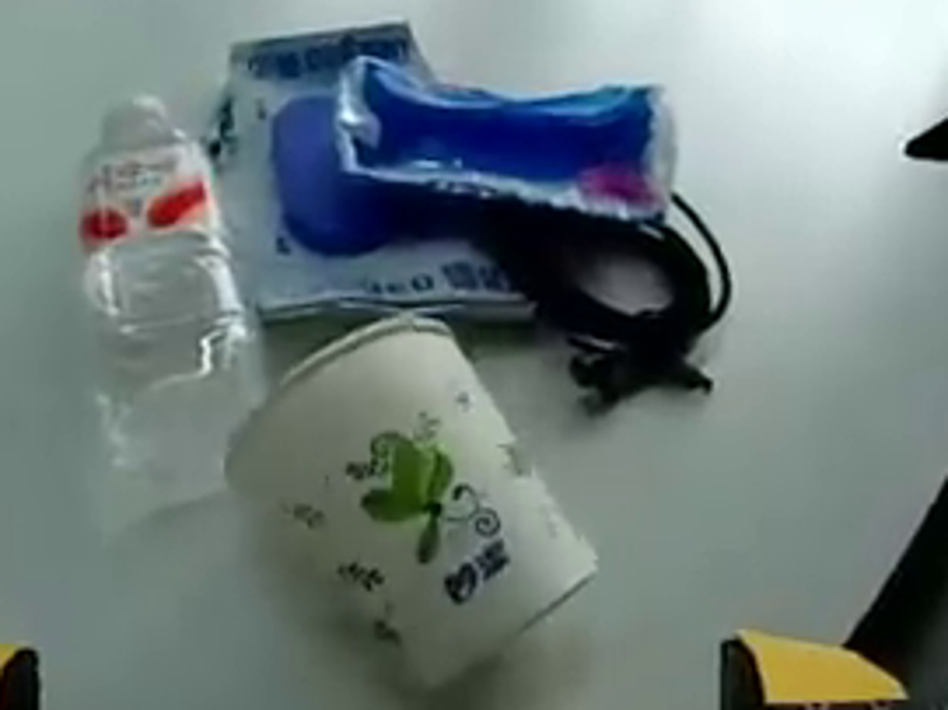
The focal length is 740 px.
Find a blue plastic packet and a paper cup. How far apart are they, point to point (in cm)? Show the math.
Blue plastic packet: at (585, 152), depth ~ 28.9 cm
Paper cup: at (376, 459), depth ~ 16.9 cm
Gap across the image ~ 13.3 cm
Depth gap = 28.9 - 16.9 = 12.0 cm
Total distance = sqrt(gap across the image**2 + depth gap**2) = sqrt(13.3**2 + 12.0**2) = 17.9 cm
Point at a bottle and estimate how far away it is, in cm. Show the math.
Pixel: (173, 334)
Edges: (94, 314), (244, 301)
Span in pixels = sqrt((244 - 94)**2 + (314 - 301)**2) = 151 px
Actual span ~ 4.6 cm
Depth = focal length * actual span / span in pixels = 740 * 4.6 / 151 = 22.5 cm
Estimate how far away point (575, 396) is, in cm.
25.9
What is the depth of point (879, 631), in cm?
19.7
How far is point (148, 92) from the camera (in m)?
0.381
